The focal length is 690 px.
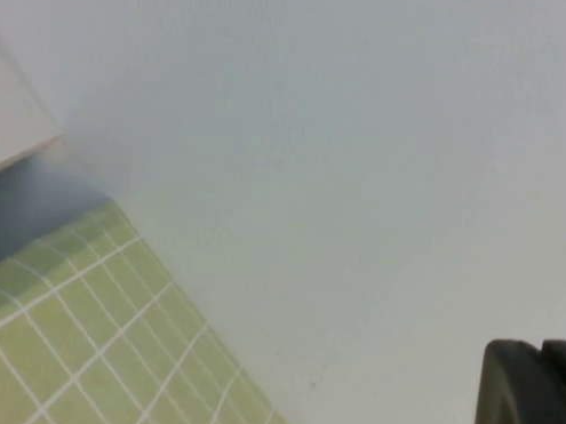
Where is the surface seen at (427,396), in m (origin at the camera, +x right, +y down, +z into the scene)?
(0.130, 0.166, 0.628)

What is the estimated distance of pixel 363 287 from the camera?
0.605 m

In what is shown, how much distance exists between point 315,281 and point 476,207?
0.492 ft

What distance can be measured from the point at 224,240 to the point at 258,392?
151mm

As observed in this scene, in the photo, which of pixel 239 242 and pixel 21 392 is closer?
pixel 21 392

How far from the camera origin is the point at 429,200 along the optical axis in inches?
22.47

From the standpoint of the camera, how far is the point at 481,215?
568mm

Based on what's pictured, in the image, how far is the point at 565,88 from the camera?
0.509 metres

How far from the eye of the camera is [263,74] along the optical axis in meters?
0.552

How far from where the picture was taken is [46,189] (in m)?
0.606

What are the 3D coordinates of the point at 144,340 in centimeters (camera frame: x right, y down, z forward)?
(-10.3, 9.5, 51.0)

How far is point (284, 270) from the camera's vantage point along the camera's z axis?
1.996ft

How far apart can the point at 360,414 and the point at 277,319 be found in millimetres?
120

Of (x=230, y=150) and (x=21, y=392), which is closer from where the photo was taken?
(x=21, y=392)

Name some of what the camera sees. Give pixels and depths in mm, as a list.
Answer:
- white wall [360, 142]: 561 mm

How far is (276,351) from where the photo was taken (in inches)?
24.87

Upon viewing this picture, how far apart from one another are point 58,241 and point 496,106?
0.339 metres
